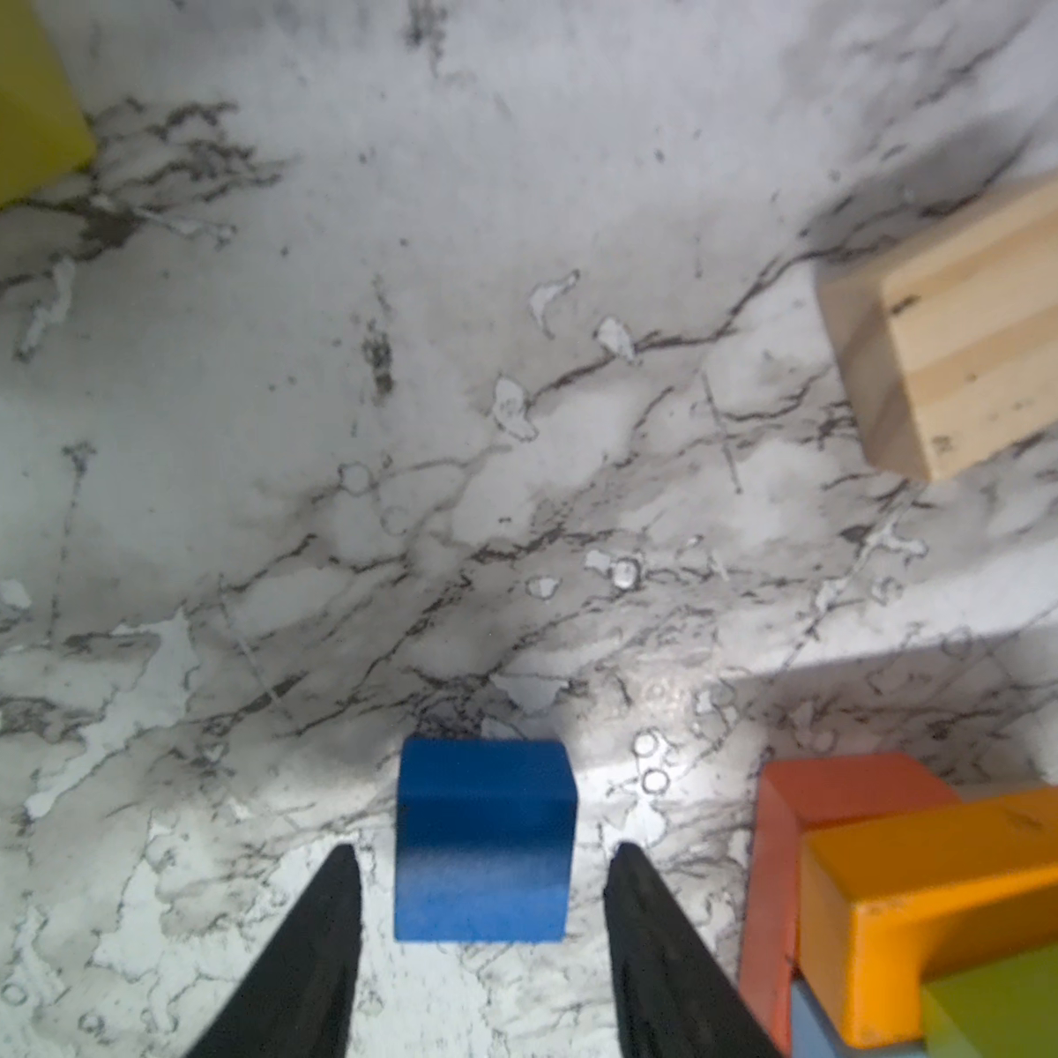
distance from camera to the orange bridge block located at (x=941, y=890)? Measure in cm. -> About 8.7 cm
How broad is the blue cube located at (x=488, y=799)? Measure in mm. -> About 28 mm
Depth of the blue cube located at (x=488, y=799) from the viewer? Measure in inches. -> About 3.7 in
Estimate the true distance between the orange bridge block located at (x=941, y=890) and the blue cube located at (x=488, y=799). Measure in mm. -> About 68 mm
